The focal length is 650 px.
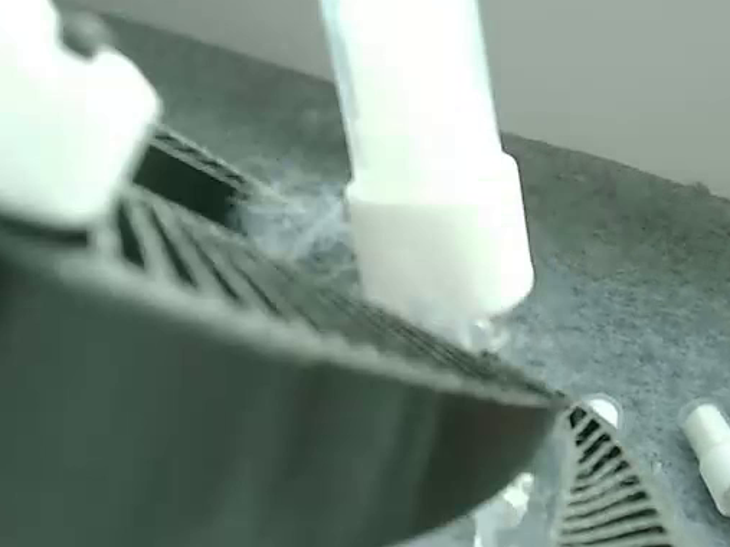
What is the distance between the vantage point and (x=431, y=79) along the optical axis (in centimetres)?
7.9

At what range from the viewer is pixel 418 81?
7.9 centimetres

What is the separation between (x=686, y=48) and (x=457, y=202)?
1.217 ft

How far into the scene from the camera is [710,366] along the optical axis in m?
0.291

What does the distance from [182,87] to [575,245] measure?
318 mm

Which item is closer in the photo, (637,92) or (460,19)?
(460,19)

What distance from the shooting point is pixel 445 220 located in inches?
3.27

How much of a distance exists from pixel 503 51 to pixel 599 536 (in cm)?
40.2

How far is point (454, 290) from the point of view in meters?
0.086

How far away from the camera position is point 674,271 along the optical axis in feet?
1.138

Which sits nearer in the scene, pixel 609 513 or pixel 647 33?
pixel 609 513

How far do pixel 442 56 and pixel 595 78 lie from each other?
379 mm

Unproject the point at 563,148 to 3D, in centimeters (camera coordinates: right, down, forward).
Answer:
(14.0, -8.8, 45.2)

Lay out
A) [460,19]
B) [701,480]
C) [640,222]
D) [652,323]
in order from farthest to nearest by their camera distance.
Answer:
[640,222] → [652,323] → [701,480] → [460,19]

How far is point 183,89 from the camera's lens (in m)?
0.499

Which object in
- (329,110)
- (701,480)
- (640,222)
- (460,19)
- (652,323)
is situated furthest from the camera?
(329,110)

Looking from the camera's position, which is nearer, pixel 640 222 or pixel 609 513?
pixel 609 513

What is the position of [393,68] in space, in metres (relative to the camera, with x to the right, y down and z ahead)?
(0.004, -0.025, 0.079)

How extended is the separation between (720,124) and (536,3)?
138 mm

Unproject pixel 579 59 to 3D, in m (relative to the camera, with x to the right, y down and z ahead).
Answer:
(0.139, -0.139, 0.415)

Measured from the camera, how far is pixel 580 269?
344 millimetres

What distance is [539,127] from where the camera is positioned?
45.2cm
